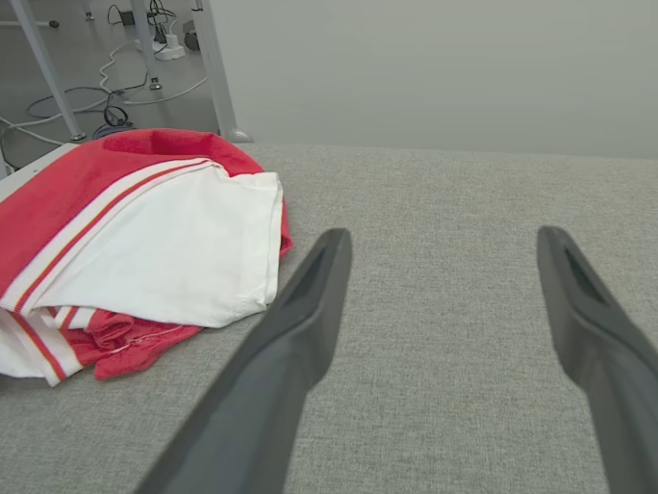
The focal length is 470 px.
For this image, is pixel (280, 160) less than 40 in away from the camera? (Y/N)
Y.

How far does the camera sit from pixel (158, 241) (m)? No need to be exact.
0.31 m.

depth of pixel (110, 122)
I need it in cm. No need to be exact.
140 cm.

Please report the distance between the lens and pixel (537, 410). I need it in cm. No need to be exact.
22 cm.

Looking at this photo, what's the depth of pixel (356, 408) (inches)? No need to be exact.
9 in.

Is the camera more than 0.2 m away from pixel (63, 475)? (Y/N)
Y.

